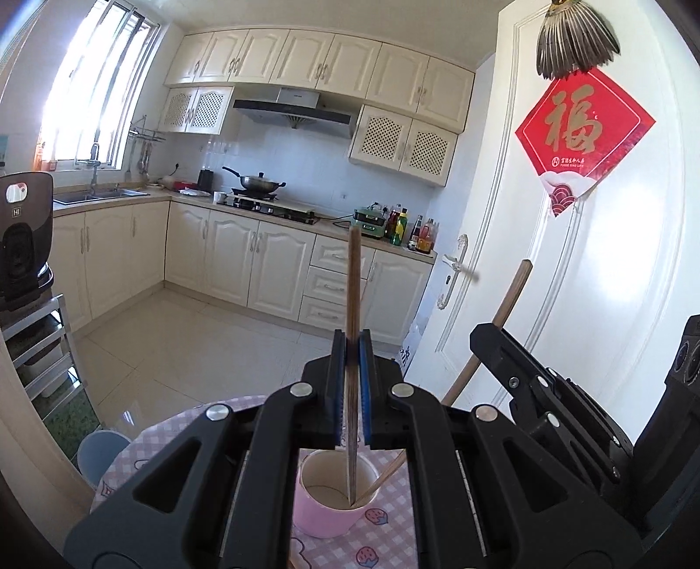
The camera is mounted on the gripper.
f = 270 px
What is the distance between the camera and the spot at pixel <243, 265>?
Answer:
I'd estimate 181.6 cm.
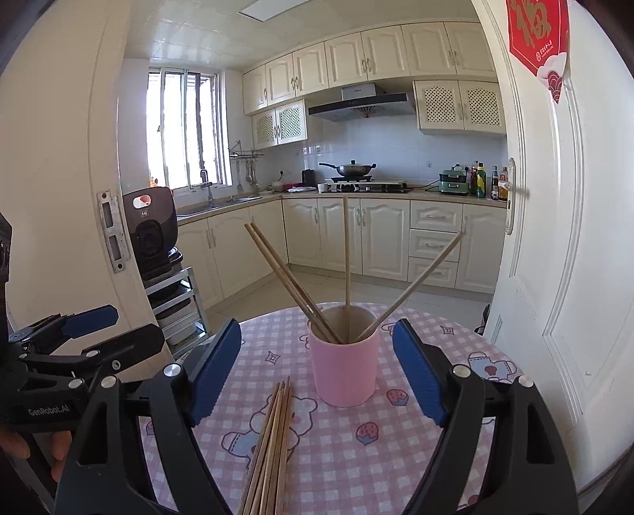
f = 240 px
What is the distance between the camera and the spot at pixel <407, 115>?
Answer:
I'd estimate 186.3 cm.
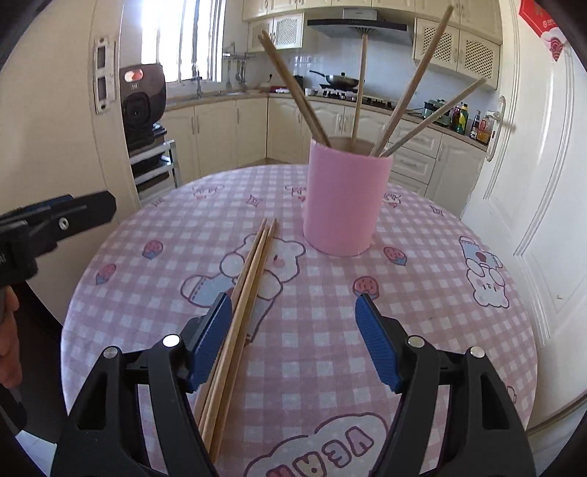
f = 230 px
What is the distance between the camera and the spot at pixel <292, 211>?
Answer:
I'd estimate 29.5 cm.
